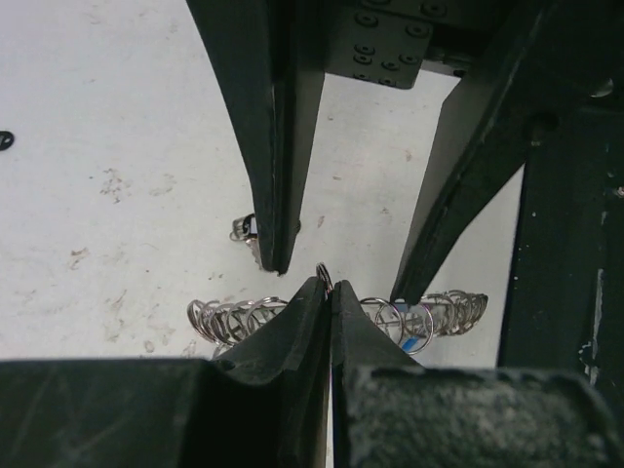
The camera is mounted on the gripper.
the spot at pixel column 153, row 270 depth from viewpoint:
14.1 inches
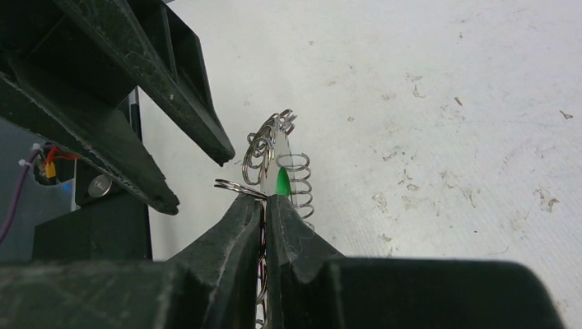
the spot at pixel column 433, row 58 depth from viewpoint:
16.2 inches
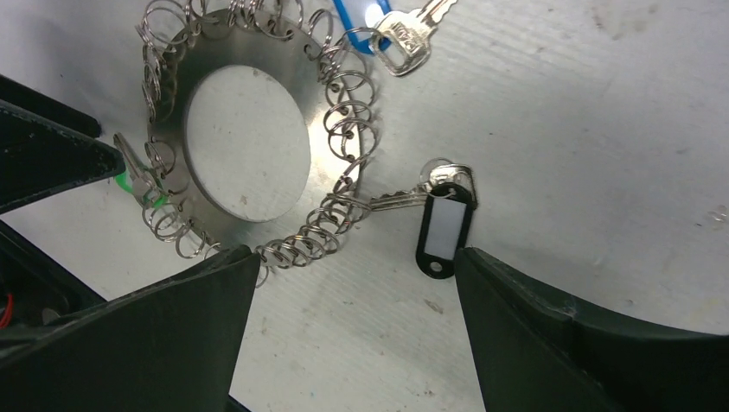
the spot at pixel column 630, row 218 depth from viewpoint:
5.8 inches
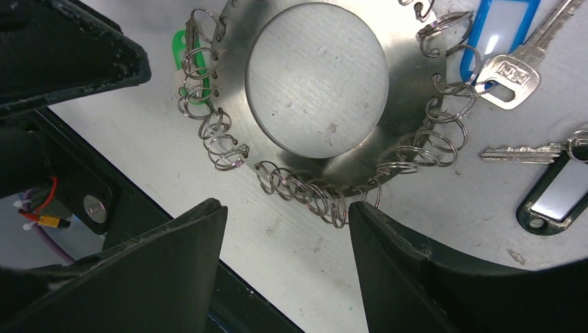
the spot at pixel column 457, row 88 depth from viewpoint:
5.8 inches
